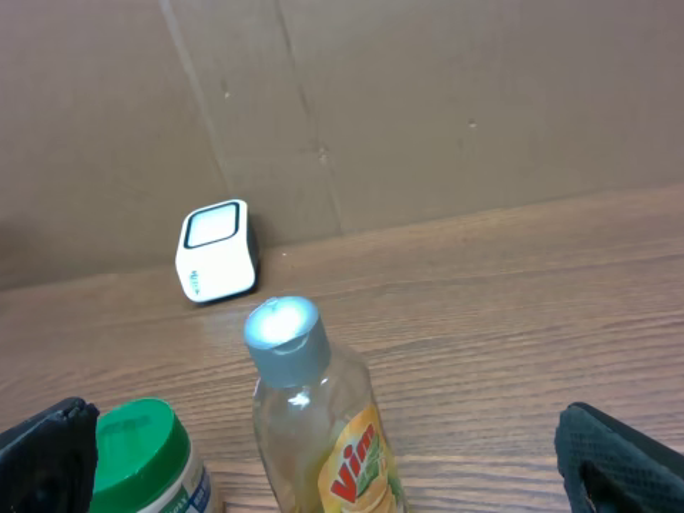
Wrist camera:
Along the camera's viewing axis, the spot at pixel (86, 227) is 0.742 meters out.
Taking depth into account, the spot at pixel (403, 389) and the spot at pixel (633, 121) are 0.408 meters apart.
From the camera's viewpoint, the farther of the spot at pixel (403, 389) and the spot at pixel (458, 33) is the spot at pixel (458, 33).
